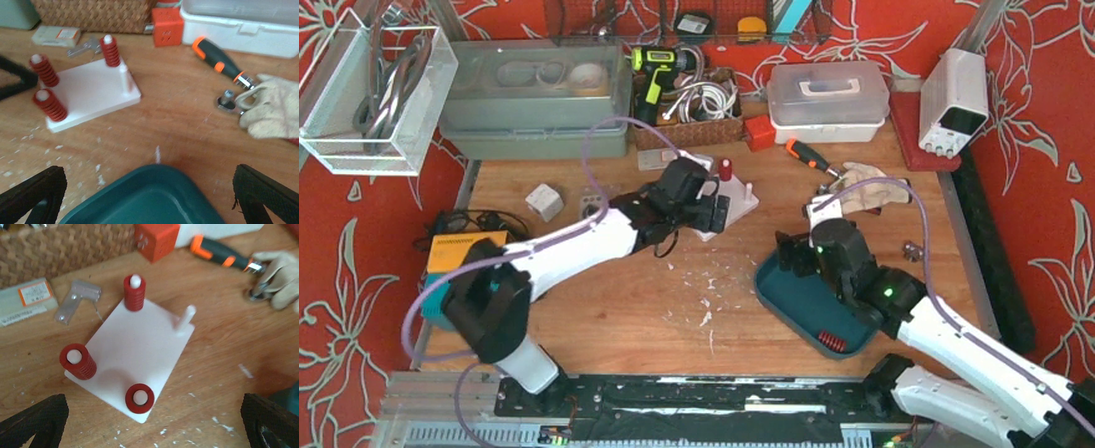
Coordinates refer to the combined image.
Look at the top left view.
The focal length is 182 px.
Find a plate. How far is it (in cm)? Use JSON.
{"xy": [93, 91], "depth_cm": 32.4}
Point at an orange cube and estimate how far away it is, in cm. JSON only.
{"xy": [167, 19], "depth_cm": 36.5}
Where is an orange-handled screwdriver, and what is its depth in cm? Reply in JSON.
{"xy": [220, 60], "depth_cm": 34.6}
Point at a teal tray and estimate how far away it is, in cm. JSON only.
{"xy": [154, 198], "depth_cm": 24.1}
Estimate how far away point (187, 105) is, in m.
0.33
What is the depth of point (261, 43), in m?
0.37
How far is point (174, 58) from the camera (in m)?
0.39
